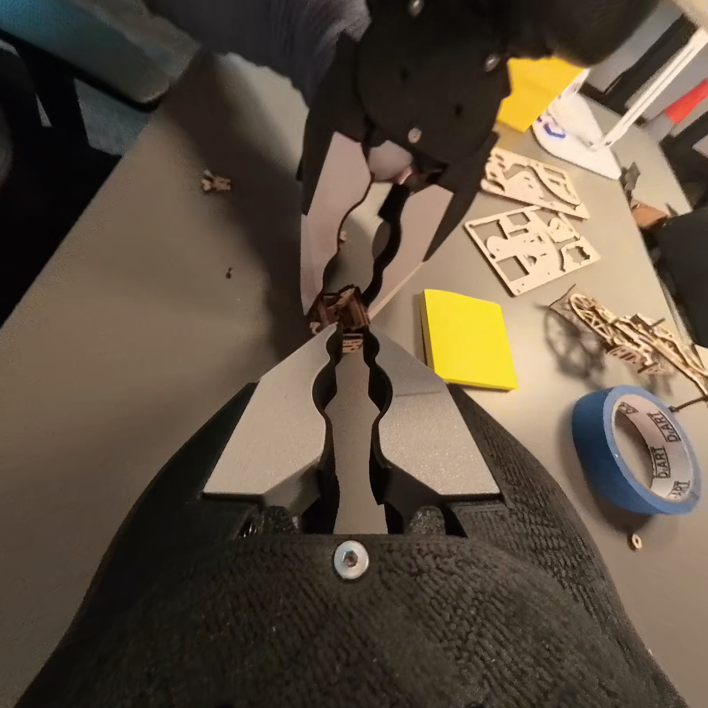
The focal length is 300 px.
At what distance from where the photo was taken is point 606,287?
341 millimetres

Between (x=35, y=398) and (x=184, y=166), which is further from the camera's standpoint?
(x=184, y=166)

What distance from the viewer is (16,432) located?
0.454 feet

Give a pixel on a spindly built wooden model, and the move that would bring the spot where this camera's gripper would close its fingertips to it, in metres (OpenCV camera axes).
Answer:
(628,325), offset (0.269, -0.014, 0.137)

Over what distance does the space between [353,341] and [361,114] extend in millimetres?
113

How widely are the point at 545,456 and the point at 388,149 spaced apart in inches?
9.35

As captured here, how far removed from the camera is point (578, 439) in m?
0.238

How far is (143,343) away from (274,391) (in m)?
0.123

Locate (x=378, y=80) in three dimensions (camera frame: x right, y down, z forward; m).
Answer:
(0.011, -0.119, 0.130)

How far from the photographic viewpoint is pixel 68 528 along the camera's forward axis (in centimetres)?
13.2

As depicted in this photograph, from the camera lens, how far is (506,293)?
11.16 inches

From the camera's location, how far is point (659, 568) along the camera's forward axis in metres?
0.221

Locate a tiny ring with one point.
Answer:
(636, 542)

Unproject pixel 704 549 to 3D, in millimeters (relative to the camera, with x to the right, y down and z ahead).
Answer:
(283, 158, 241)

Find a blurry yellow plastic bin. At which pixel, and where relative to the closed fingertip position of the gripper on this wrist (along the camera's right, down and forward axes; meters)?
(532, 92), offset (0.225, -0.316, 0.220)

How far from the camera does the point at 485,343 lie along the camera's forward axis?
9.45 inches

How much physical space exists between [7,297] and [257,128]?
24.2cm

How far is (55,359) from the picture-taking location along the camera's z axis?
0.153m

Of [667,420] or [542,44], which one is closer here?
[542,44]

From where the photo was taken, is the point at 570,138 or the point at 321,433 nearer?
the point at 321,433
